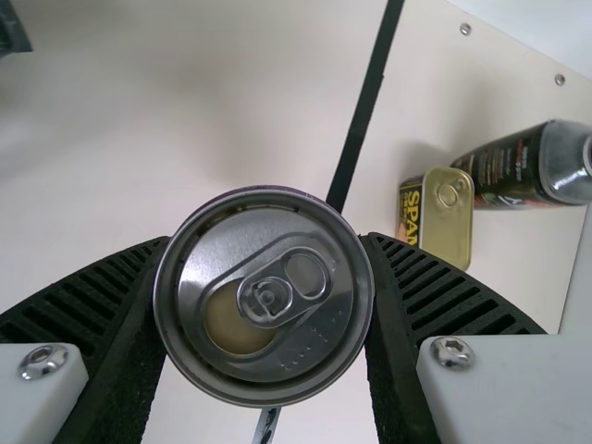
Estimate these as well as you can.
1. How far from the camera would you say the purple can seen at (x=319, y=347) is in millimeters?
Close to 92 millimeters.
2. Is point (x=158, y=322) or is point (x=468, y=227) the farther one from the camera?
My answer is point (x=468, y=227).
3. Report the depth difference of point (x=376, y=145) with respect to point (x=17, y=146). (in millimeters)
Estimated 80 millimeters.
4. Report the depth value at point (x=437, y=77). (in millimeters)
About 397 millimeters.
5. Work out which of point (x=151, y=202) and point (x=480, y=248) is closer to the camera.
Point (x=151, y=202) is closest.
